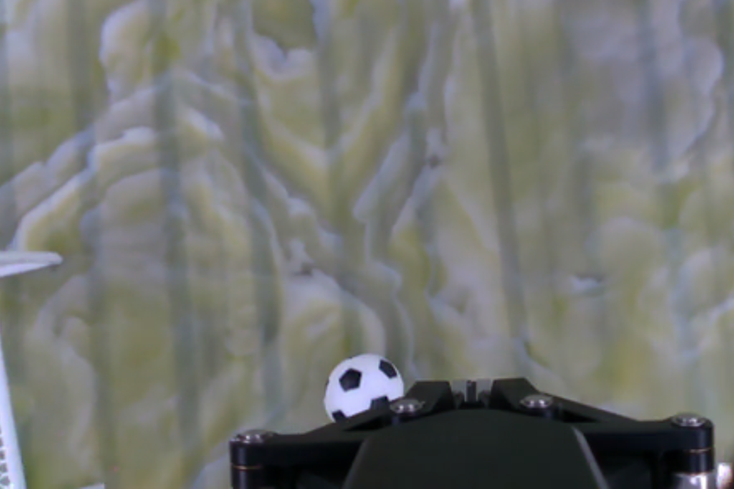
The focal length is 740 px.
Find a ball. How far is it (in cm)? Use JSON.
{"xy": [366, 384], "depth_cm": 32.6}
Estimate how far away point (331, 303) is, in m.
0.361
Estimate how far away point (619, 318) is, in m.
0.361
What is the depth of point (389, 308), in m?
0.361
